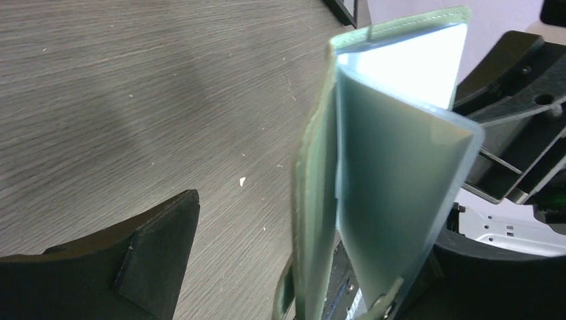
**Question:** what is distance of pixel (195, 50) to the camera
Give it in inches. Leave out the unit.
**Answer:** 10.3

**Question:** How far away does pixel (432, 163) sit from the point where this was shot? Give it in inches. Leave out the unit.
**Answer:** 2.7

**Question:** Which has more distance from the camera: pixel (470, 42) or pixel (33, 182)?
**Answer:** pixel (470, 42)

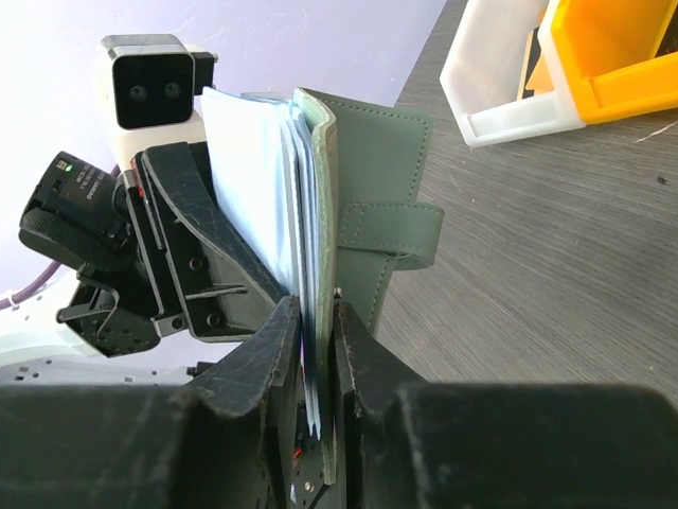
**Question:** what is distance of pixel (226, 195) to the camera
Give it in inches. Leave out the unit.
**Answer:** 8.6

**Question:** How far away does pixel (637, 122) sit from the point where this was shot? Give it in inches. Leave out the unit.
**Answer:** 11.9

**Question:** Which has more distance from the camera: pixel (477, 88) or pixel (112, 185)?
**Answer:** pixel (477, 88)

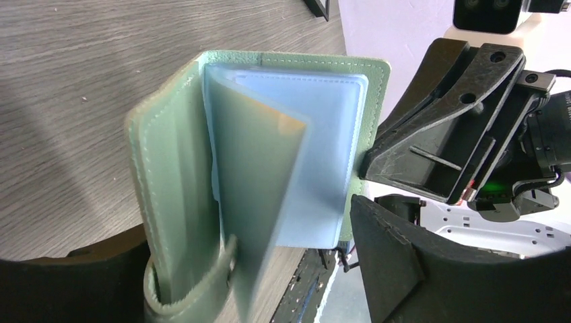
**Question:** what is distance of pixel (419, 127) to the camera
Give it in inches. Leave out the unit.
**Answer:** 6.3

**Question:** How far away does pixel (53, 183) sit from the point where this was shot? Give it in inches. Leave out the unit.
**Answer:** 6.3

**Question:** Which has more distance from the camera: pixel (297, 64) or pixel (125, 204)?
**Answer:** pixel (125, 204)

